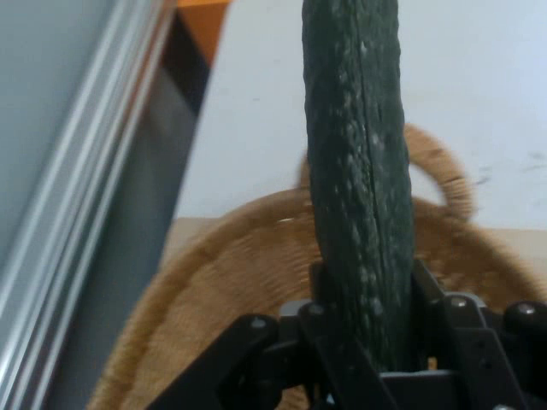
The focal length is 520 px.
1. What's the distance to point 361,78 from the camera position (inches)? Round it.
Estimated at 6 inches.
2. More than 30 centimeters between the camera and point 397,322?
nope
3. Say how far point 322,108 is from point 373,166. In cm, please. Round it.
2 centimeters
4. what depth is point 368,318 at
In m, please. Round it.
Looks like 0.15 meters.
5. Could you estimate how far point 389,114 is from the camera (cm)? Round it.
It's about 15 centimeters away.
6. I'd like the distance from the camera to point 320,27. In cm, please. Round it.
About 15 centimeters.
